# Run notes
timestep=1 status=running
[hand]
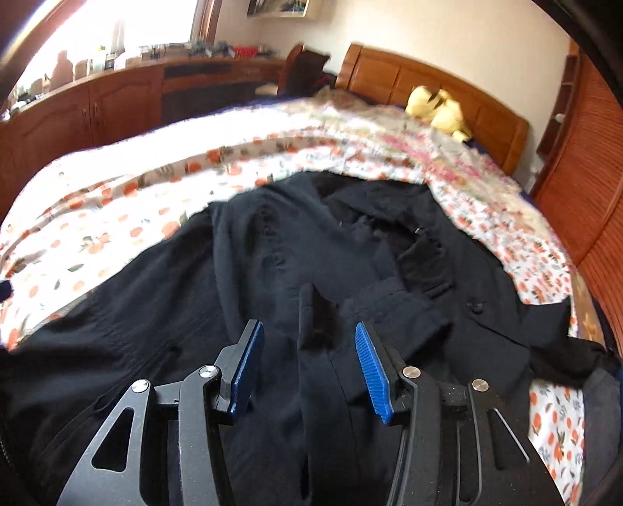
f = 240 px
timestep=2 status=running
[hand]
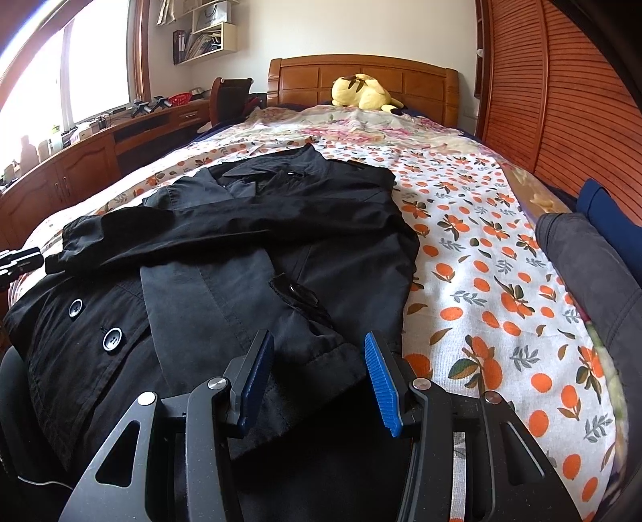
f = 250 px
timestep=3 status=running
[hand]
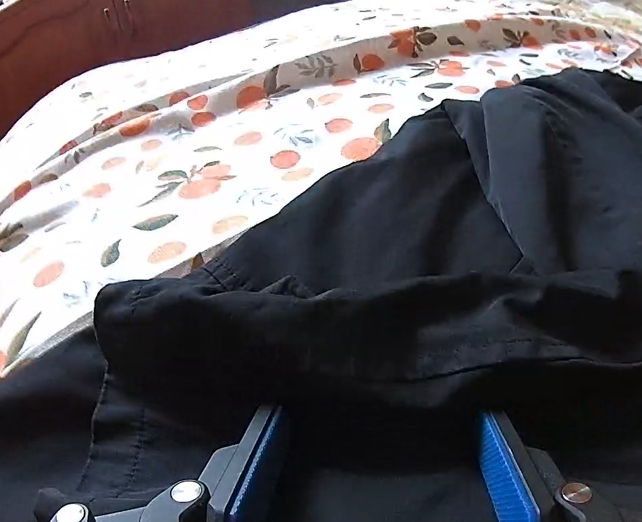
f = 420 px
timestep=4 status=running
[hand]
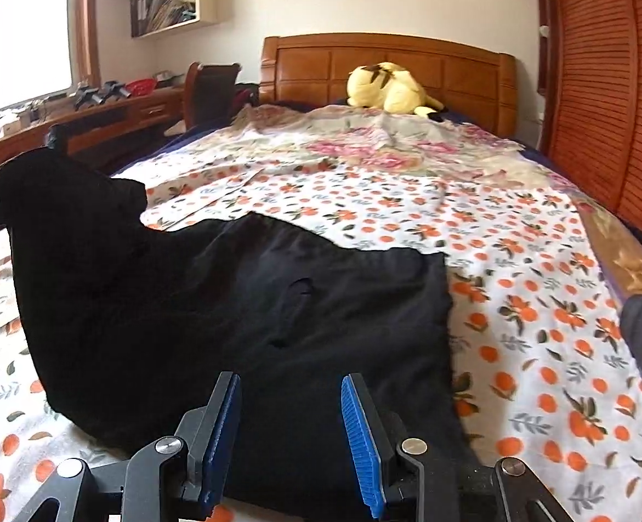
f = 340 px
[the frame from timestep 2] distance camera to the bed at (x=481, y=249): 27.6 centimeters
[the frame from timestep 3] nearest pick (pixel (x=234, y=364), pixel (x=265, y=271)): pixel (x=234, y=364)
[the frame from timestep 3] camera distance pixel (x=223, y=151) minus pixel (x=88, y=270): 8.4 centimeters
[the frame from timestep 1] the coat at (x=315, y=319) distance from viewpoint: 20.5 centimeters
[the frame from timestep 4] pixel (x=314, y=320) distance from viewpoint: 26.6 centimeters
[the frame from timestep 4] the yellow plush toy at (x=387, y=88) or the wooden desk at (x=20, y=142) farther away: the yellow plush toy
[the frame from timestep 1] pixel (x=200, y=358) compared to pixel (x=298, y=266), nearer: pixel (x=200, y=358)
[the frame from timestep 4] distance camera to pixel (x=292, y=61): 171.0 centimeters
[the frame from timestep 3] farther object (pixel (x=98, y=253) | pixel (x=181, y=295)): pixel (x=98, y=253)
